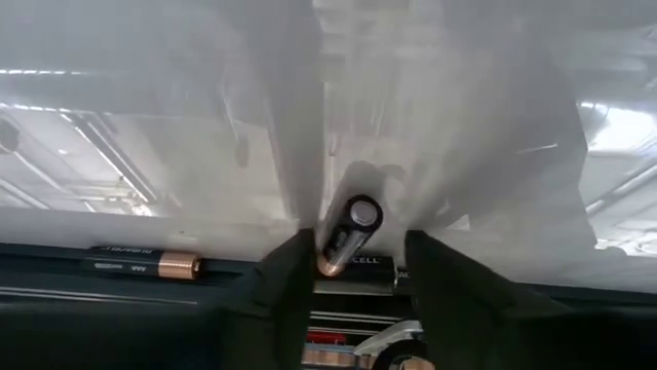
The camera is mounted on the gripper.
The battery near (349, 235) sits 3 cm from the gripper's fingertips.
